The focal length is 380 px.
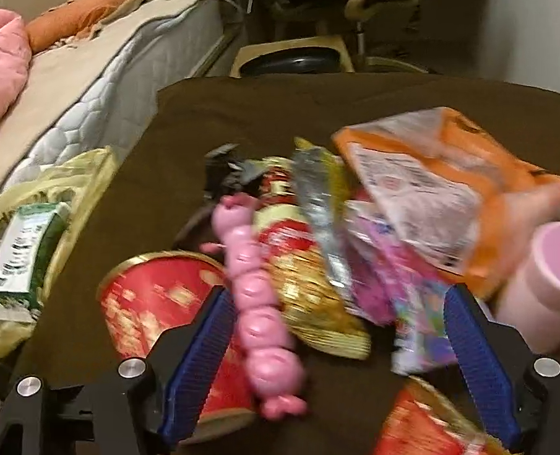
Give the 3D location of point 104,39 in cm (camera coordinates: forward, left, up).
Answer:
(80.3, 45.7, 44.9)

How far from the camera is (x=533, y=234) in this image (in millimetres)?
182

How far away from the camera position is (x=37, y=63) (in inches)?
33.78

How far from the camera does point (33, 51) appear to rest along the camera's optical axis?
964mm

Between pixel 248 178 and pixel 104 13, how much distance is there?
40.57 inches

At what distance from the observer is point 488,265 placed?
7.21 inches

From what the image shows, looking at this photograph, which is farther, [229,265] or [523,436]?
[229,265]

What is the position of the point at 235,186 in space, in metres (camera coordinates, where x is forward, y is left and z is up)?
(0.261, 0.031, 0.028)

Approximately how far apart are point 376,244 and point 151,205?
0.20 metres

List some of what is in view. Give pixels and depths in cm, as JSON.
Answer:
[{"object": "brown table", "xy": [369, 101], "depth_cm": 37.7}, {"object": "orange packet", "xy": [500, 175], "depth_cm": 21.9}, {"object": "pink pig toy", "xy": [255, 305], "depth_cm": 21.0}, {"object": "red cup", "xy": [146, 298], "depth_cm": 17.5}]

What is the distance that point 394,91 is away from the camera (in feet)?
1.27

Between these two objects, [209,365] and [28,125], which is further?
[28,125]

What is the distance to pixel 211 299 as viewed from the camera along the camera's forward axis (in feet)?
0.35

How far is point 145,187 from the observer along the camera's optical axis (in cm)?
32.4

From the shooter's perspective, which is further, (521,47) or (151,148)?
(521,47)

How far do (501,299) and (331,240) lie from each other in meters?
0.11

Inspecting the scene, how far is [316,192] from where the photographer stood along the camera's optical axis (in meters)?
0.22

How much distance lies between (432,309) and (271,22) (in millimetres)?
1599
